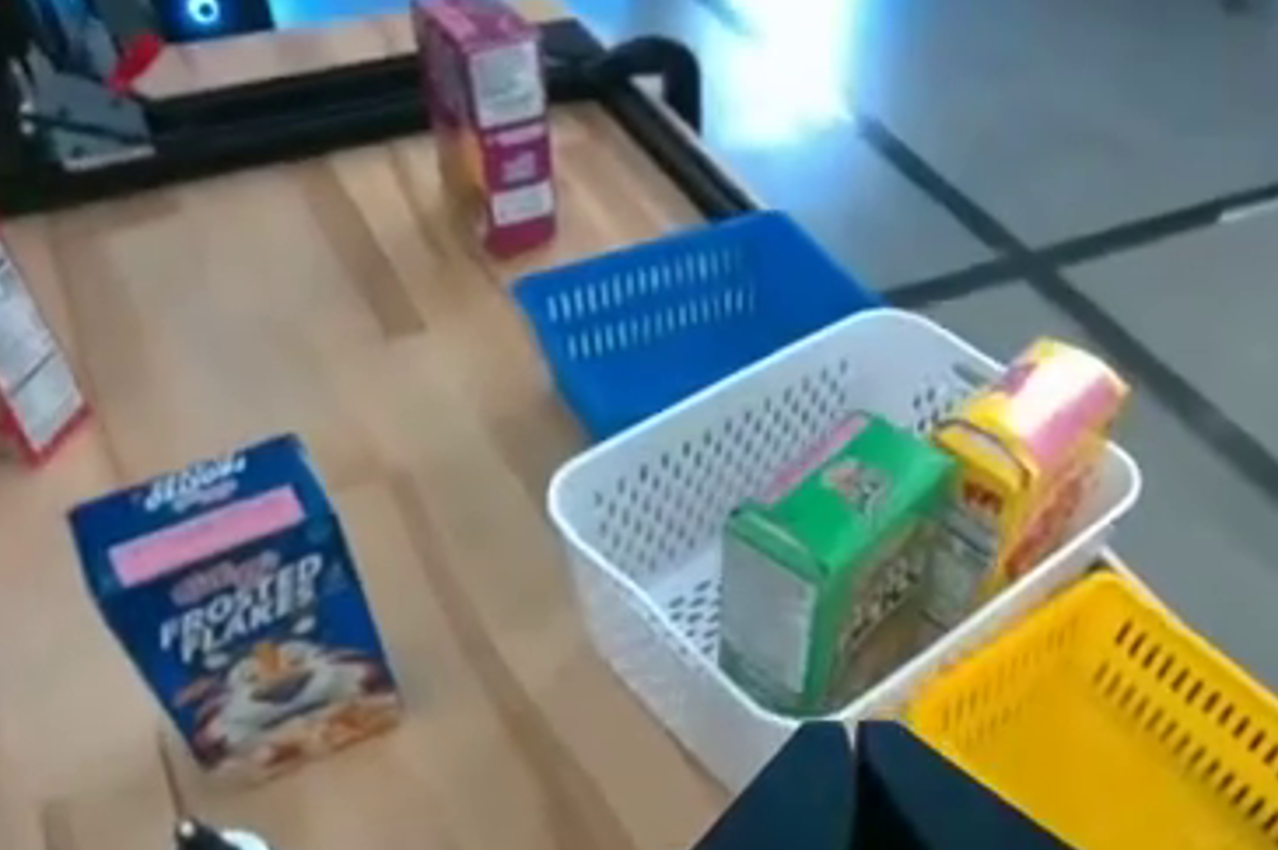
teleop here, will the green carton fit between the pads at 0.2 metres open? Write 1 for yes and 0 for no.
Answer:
1
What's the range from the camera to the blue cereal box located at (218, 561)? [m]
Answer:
Approx. 0.344 metres
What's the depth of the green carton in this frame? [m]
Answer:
Approx. 0.342 metres
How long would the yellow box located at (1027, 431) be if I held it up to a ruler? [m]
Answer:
Approx. 0.110 metres
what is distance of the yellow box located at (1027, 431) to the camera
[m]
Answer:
Approx. 0.377 metres
